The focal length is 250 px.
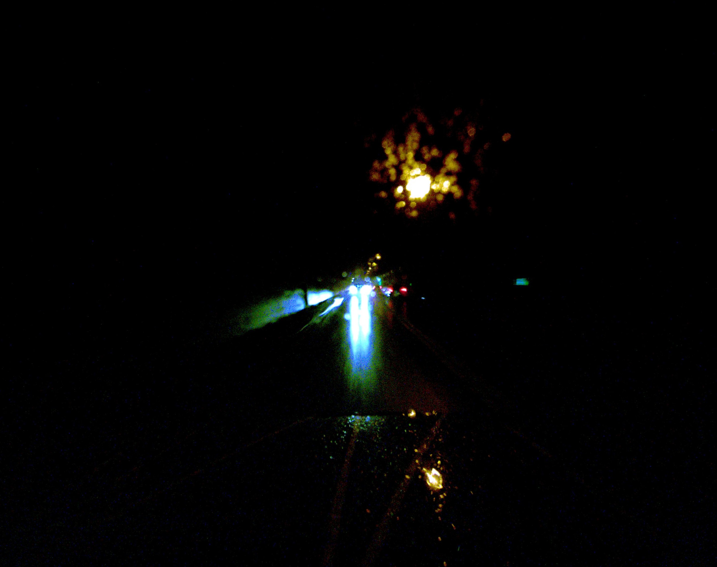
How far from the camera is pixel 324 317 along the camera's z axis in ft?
42.9

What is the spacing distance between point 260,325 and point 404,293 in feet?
52.8

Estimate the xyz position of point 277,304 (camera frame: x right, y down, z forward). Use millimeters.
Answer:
(-3382, 738, 10378)

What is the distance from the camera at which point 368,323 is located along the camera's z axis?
33.8ft

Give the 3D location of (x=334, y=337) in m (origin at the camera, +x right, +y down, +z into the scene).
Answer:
(-0.79, 1.62, 7.93)

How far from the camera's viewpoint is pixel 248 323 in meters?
7.52

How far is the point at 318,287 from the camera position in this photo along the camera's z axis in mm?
20533

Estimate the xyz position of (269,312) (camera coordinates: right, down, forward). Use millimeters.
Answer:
(-3358, 981, 9331)

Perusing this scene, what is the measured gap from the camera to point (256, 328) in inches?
311

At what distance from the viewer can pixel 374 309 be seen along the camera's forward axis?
1599 cm

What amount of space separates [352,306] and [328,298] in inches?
261

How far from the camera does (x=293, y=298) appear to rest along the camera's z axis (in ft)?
42.7

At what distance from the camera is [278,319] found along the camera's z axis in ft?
33.1

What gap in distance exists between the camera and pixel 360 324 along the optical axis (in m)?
10.1
